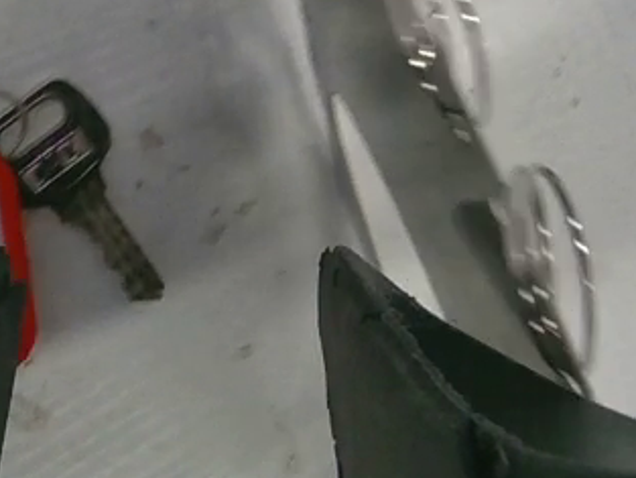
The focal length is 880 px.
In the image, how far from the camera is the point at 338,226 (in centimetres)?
20.9

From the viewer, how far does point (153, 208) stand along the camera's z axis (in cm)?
18.2

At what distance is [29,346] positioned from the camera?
0.175m

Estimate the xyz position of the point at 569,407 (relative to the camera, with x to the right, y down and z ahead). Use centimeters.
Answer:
(2.3, 1.5, 8.6)

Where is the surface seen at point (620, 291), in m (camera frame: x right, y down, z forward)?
(0.086, 0.014, 0.270)

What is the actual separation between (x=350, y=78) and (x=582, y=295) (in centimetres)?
10.5

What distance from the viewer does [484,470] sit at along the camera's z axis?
0.215 feet

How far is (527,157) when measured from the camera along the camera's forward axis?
0.234 metres

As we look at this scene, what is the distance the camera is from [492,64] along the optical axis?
21.9 centimetres

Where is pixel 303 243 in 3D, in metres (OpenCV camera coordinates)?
(-0.004, 0.001, 0.205)

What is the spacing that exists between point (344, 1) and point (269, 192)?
0.147 feet

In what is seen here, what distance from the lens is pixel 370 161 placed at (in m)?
0.208

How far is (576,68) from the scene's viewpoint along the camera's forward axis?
234 millimetres

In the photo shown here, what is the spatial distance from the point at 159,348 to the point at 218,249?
25 mm

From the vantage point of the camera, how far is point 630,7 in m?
0.238

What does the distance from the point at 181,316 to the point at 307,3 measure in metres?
0.073

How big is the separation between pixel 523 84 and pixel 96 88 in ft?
0.364
